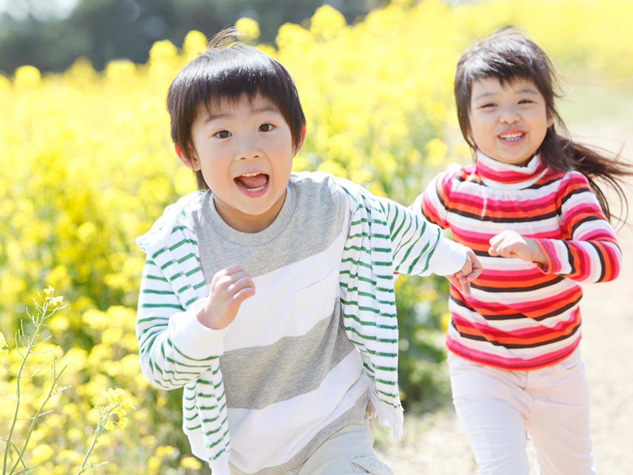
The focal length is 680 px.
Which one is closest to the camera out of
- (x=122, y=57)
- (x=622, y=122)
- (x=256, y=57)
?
(x=256, y=57)

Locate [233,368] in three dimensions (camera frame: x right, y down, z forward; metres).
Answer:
(-0.19, 0.29, 1.54)

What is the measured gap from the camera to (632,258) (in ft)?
16.4

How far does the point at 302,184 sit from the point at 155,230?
1.18 feet

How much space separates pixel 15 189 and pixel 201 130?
2.72 meters

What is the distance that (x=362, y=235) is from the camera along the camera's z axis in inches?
63.8

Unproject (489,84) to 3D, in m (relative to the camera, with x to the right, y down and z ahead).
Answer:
(0.51, -0.45, 2.00)

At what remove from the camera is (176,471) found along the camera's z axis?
8.96 ft

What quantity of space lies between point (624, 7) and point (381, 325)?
14207 mm

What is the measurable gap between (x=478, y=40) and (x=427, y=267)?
3.06ft

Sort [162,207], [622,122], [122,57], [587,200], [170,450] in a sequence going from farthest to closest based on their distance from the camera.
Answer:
[122,57]
[622,122]
[162,207]
[170,450]
[587,200]

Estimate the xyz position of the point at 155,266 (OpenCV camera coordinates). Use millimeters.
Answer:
(-343, 62, 1462)

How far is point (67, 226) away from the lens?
3436 millimetres

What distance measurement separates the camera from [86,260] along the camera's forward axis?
345 cm

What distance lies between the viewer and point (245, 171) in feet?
4.71

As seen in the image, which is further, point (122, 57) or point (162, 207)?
point (122, 57)

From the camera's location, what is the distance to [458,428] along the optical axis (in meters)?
3.04

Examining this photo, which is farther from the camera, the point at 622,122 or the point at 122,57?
the point at 122,57

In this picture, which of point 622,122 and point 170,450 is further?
point 622,122

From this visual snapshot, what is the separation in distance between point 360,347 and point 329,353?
0.08 meters

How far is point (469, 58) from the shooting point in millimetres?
2102

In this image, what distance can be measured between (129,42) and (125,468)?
18.3 m

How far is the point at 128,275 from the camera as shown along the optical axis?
9.86 ft
